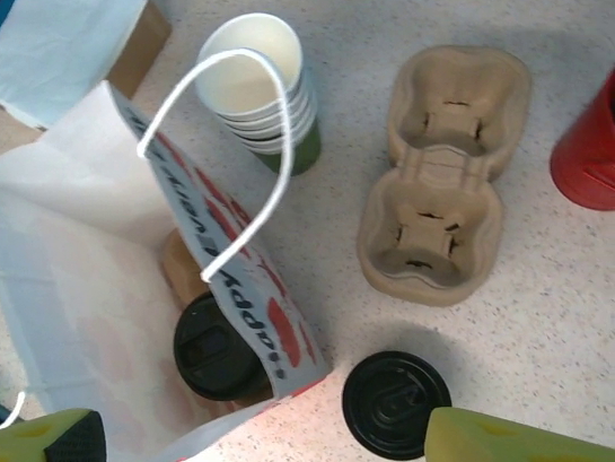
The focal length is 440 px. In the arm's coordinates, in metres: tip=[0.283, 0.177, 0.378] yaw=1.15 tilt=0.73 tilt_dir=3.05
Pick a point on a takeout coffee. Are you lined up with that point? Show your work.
Takeout coffee: pixel (218, 349)
Spot straight below the gripper: (361, 378)
Error right in the image: about -0.101 m
Error up in the image: about 0.026 m
Image right, in the arm's axes = (cos(yaw), sin(yaw)) = (cos(1.15), sin(1.15)) = (0.408, 0.913)
Image up, in the arm's axes = (-sin(yaw), cos(yaw)) = (-0.913, 0.408)
Move = error right * image right + error up * image up = -0.101 * (0.408, 0.913) + 0.026 * (-0.913, 0.408) = (-0.065, -0.082) m
Goal = tip + move = (0.283, 0.177) + (-0.065, -0.082) = (0.218, 0.095) m
Length of the move = sqrt((-0.065)^2 + (-0.082)^2) = 0.105 m
Lined up (within 0.02 m)? 0.105 >= 0.02, so no
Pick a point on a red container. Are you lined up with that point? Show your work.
Red container: pixel (586, 148)
Spot straight below the gripper: (361, 378)
Error right in the image: about 0.189 m
Error up in the image: about 0.178 m
Image right, in the arm's axes = (cos(yaw), sin(yaw)) = (cos(1.15), sin(1.15)) = (0.408, 0.913)
Image up, in the arm's axes = (-sin(yaw), cos(yaw)) = (-0.913, 0.408)
Move = error right * image right + error up * image up = 0.189 * (0.408, 0.913) + 0.178 * (-0.913, 0.408) = (-0.085, 0.245) m
Goal = tip + move = (0.283, 0.177) + (-0.085, 0.245) = (0.198, 0.422) m
Length of the move = sqrt((-0.085)^2 + 0.245^2) = 0.259 m
Lined up (within 0.02 m)? 0.259 >= 0.02, so no
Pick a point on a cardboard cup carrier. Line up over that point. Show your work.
Cardboard cup carrier: pixel (447, 172)
Spot straight below the gripper: (361, 378)
Error right in the image: about 0.081 m
Error up in the image: about 0.162 m
Image right, in the arm's axes = (cos(yaw), sin(yaw)) = (cos(1.15), sin(1.15)) = (0.408, 0.913)
Image up, in the arm's axes = (-sin(yaw), cos(yaw)) = (-0.913, 0.408)
Move = error right * image right + error up * image up = 0.081 * (0.408, 0.913) + 0.162 * (-0.913, 0.408) = (-0.115, 0.140) m
Goal = tip + move = (0.283, 0.177) + (-0.115, 0.140) = (0.168, 0.317) m
Length of the move = sqrt((-0.115)^2 + 0.140^2) = 0.181 m
Lined up to begin with (within 0.02 m)? 0.181 >= 0.02, so no
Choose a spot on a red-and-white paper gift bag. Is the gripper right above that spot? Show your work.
Red-and-white paper gift bag: pixel (75, 272)
Spot straight below the gripper: (361, 378)
Error right in the image: about -0.197 m
Error up in the image: about 0.083 m
Image right, in the arm's axes = (cos(yaw), sin(yaw)) = (cos(1.15), sin(1.15)) = (0.408, 0.913)
Image up, in the arm's axes = (-sin(yaw), cos(yaw)) = (-0.913, 0.408)
Move = error right * image right + error up * image up = -0.197 * (0.408, 0.913) + 0.083 * (-0.913, 0.408) = (-0.156, -0.146) m
Goal = tip + move = (0.283, 0.177) + (-0.156, -0.146) = (0.127, 0.031) m
Length of the move = sqrt((-0.156)^2 + (-0.146)^2) = 0.214 m
Lined up (within 0.02 m)? 0.214 >= 0.02, so no
